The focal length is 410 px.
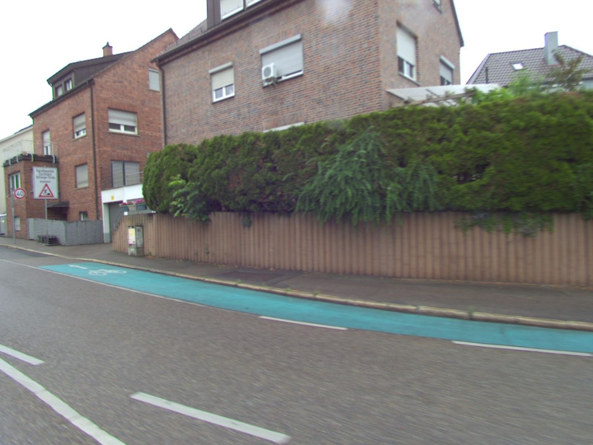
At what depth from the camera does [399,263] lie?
10104 millimetres

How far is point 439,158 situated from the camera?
30.8 feet

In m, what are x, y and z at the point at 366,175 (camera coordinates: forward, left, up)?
(9.71, -1.64, 1.06)

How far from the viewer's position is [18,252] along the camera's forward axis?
19.6m

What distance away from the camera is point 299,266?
36.5 ft

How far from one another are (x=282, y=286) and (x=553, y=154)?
21.0 ft

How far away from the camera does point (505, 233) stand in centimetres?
962

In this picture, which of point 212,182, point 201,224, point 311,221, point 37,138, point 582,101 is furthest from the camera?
point 37,138

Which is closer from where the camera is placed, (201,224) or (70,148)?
(201,224)

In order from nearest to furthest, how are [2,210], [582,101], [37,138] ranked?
1. [582,101]
2. [37,138]
3. [2,210]

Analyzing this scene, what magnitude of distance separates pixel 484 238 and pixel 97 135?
19874mm

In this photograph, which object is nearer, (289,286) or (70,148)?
(289,286)

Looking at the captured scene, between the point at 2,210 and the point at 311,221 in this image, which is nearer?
the point at 311,221

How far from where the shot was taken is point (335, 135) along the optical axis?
10.2m

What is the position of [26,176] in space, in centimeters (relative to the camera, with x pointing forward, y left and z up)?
(2360, 1640, 273)

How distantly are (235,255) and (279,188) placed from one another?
2.69m

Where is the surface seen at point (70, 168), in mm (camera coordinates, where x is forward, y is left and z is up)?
(23952, 13813, 3170)

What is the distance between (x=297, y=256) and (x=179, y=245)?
4.88m

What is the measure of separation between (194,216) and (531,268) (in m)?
9.20

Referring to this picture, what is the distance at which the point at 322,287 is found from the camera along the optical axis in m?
9.49

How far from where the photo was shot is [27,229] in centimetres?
2349

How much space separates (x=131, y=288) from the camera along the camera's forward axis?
9737mm

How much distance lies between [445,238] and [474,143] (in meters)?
2.16
